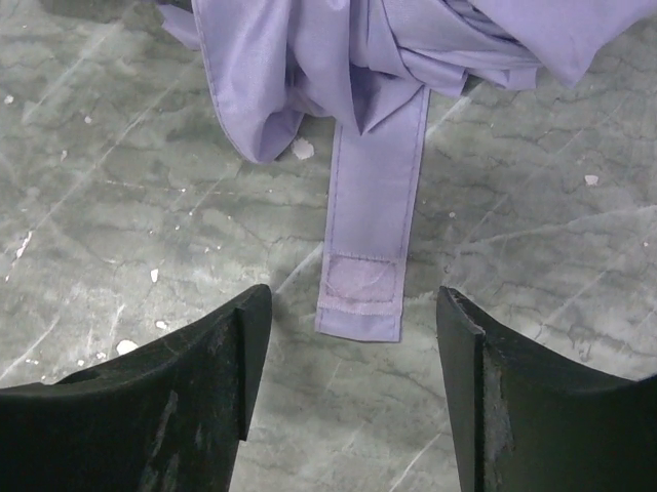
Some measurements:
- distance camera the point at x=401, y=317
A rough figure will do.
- About 15 centimetres
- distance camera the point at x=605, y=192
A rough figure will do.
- About 14 centimetres
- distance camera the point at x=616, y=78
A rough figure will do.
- About 14 centimetres
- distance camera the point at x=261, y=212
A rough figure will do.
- About 16 centimetres
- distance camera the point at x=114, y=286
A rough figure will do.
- About 17 centimetres
